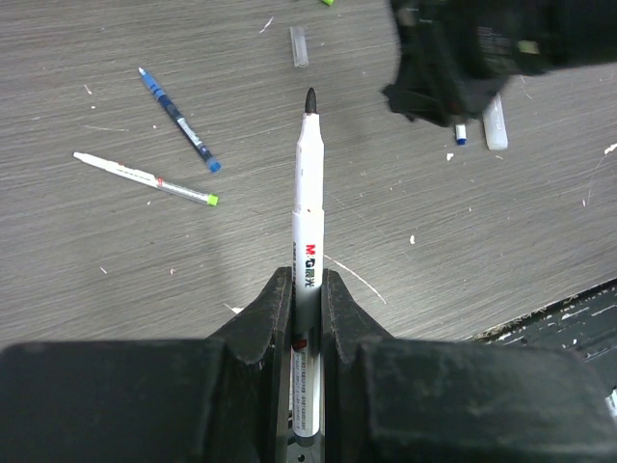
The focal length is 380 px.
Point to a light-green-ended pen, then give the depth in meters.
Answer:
(146, 177), 0.334 meters

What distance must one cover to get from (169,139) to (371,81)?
0.221 m

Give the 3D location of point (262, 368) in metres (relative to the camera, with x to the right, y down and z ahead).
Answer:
(-0.008, 0.023, 0.064)

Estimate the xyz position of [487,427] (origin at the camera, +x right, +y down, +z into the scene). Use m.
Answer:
(0.015, 0.016, 0.030)

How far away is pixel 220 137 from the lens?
1.190 ft

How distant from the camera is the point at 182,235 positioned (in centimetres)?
34.3

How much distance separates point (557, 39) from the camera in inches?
7.21

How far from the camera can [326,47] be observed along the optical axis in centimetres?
40.2

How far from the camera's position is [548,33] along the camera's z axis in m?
0.184

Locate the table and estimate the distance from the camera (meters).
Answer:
(434, 251), 0.397 meters

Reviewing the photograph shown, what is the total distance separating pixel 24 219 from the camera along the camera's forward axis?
0.316m

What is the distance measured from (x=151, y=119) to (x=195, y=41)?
9.2 centimetres

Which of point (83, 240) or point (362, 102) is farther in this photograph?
point (362, 102)

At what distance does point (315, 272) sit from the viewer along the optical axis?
0.121 metres

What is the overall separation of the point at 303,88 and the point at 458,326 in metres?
0.295

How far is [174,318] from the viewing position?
331mm

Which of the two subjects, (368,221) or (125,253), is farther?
(368,221)

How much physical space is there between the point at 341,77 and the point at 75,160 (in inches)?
10.67

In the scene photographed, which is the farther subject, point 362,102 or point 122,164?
point 362,102

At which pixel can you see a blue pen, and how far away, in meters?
[178,120], 0.348 meters
